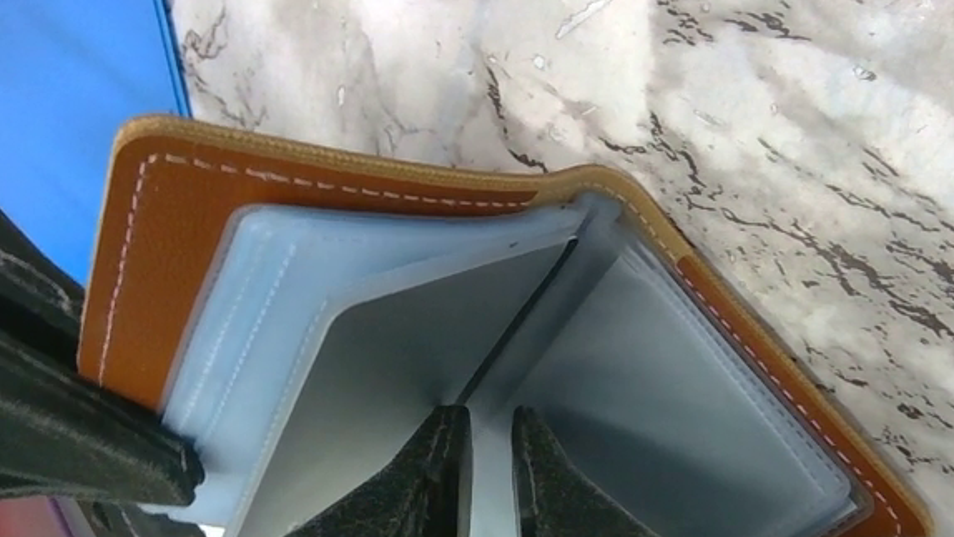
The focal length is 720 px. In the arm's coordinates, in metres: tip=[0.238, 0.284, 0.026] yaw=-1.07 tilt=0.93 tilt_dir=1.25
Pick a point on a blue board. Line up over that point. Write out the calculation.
Blue board: at (44, 17)
Spot straight below the gripper: (496, 419)
Error right in the picture ≈ -0.236 m
Error up in the picture ≈ 0.106 m
Picture right, in the arm's axes = (cos(yaw), sin(yaw)) = (cos(-1.07), sin(-1.07)) = (0.480, -0.877)
Picture up, in the arm's axes = (-sin(yaw), cos(yaw)) = (0.877, 0.480)
Move = error right · picture right + error up · picture up = -0.236 · (0.480, -0.877) + 0.106 · (0.877, 0.480) = (-0.020, 0.258) m
Target = tip + move = (0.238, 0.284) + (-0.020, 0.258) = (0.218, 0.542) m
Length of the move = √((-0.020)² + 0.258²) = 0.259 m
Lined up before the move (within 0.02 m)? 0.259 ≥ 0.02, so no
